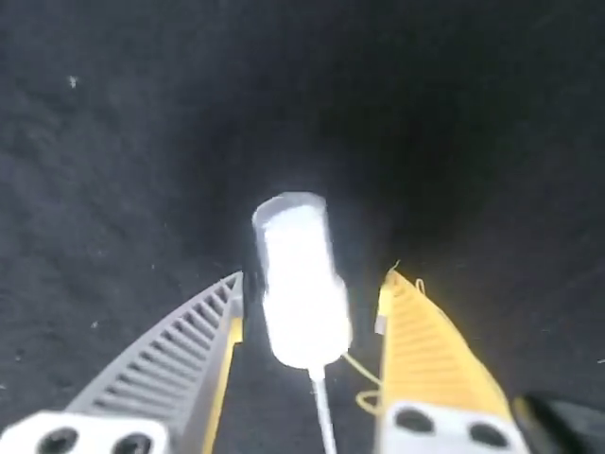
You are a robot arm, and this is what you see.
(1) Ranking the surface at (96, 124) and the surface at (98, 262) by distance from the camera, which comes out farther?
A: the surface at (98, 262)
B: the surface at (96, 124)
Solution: A
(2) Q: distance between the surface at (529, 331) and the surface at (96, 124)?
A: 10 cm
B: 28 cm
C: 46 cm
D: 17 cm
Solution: D
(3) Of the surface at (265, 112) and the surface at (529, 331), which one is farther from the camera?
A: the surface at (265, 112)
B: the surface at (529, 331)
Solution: B
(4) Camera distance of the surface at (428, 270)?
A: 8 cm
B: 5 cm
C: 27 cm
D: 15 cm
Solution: D
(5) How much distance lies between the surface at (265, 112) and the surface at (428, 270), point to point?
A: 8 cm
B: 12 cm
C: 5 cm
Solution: A
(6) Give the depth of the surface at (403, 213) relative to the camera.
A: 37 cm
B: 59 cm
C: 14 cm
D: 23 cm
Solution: C
